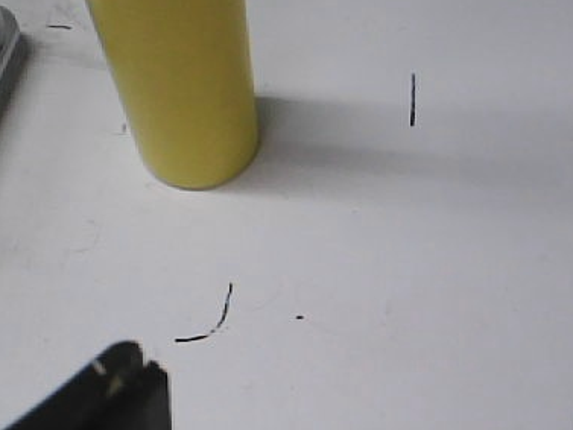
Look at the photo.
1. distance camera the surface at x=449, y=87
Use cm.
42.4 cm
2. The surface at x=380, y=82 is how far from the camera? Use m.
0.425 m
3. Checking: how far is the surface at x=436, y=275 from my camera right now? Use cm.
36.2 cm
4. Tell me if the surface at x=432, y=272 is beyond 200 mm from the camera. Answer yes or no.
yes
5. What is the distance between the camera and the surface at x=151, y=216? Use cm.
38.3 cm
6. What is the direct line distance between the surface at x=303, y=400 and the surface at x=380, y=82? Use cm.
18.8 cm
